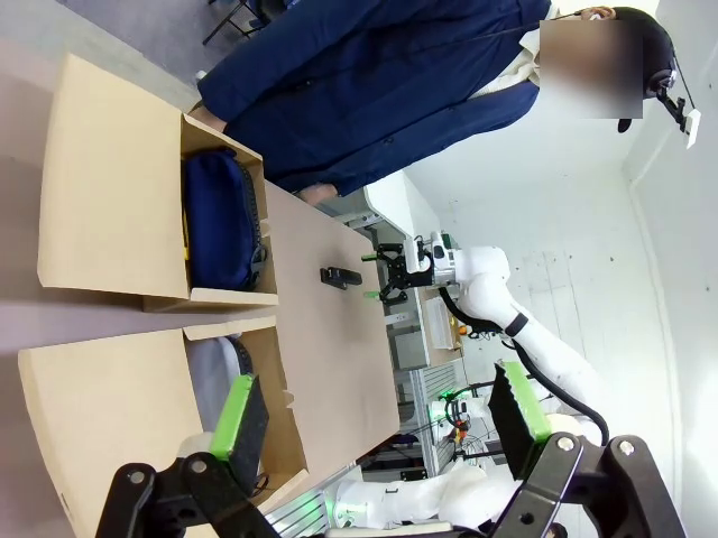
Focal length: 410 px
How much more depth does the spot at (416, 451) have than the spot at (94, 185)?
Approx. 1901mm.
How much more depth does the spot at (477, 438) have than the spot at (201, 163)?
Approx. 1953mm.
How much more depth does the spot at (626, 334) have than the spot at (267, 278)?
Approx. 2353mm.
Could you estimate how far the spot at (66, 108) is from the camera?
Approx. 296mm.
